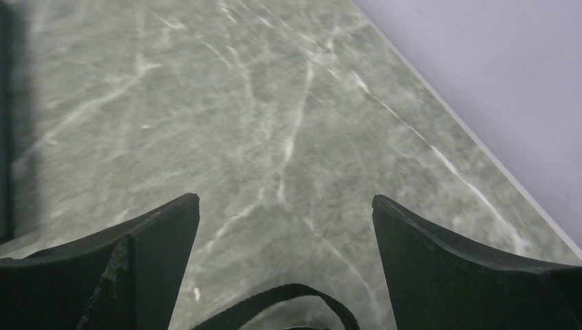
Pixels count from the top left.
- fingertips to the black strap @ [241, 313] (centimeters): 8.9
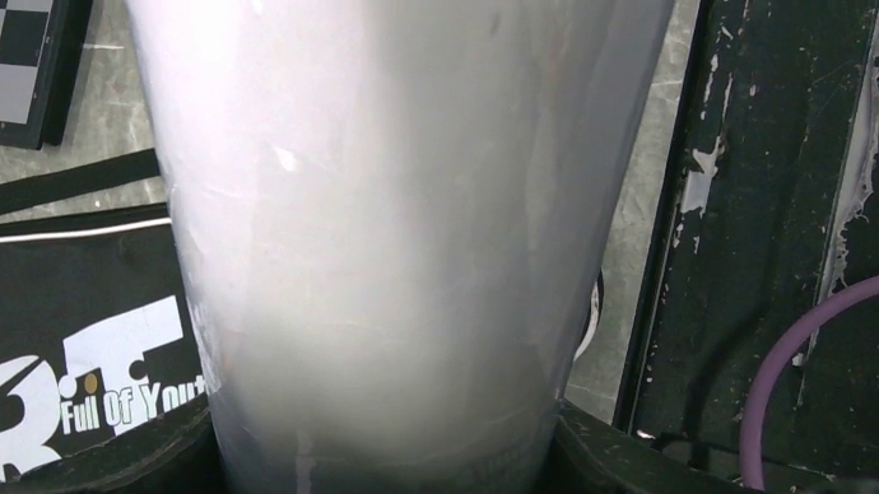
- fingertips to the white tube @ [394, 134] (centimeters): 10.3
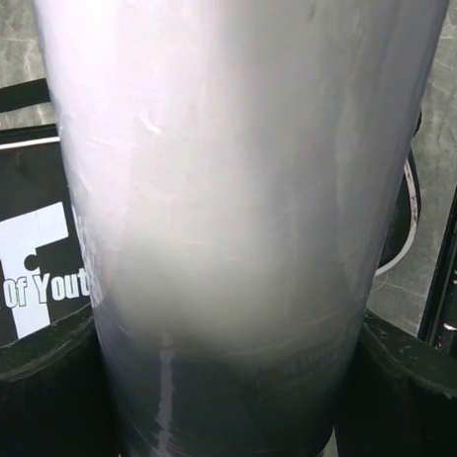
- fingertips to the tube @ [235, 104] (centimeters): 10.2
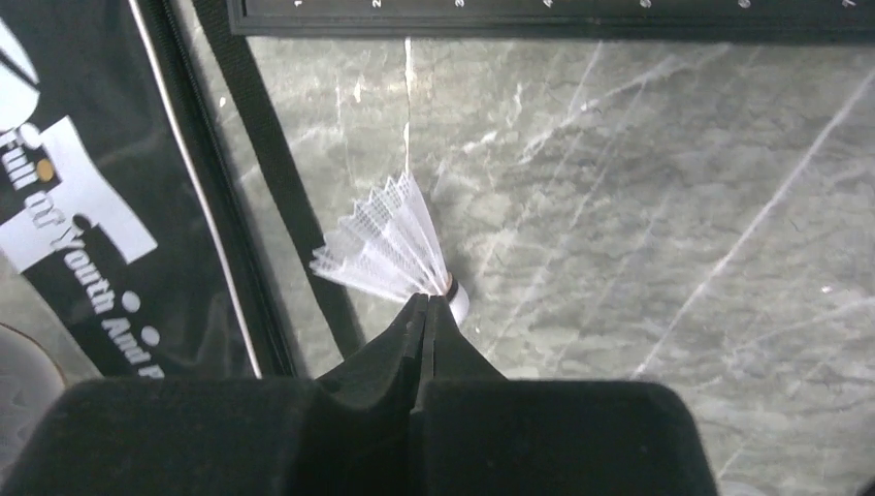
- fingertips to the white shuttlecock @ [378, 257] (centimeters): 9.8
